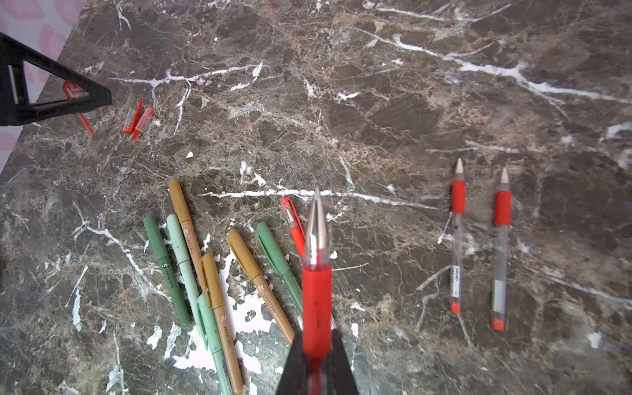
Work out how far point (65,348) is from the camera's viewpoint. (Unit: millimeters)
About 285 millimeters
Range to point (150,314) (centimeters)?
About 26.8 centimeters
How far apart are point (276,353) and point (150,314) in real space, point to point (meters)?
About 0.166 meters
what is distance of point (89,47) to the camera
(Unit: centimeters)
About 40.0 centimeters
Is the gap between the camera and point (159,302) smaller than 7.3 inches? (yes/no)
No
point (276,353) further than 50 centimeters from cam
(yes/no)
No
